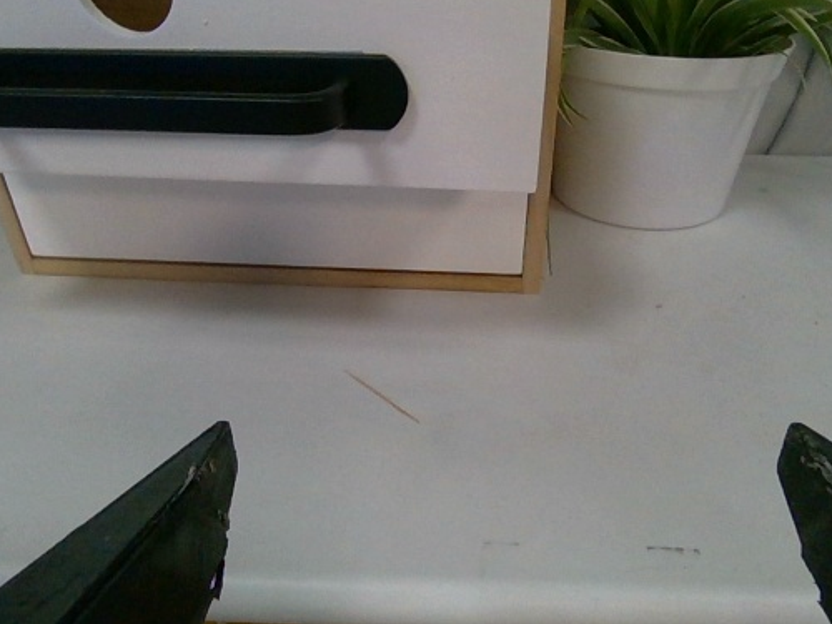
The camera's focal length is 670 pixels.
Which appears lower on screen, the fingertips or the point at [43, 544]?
The point at [43, 544].

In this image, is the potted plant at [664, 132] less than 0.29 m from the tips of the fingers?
No.

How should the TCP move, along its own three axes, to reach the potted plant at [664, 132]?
Right: 0.148 m, down: 0.067 m, forward: 0.381 m.

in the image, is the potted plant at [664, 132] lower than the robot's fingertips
No.

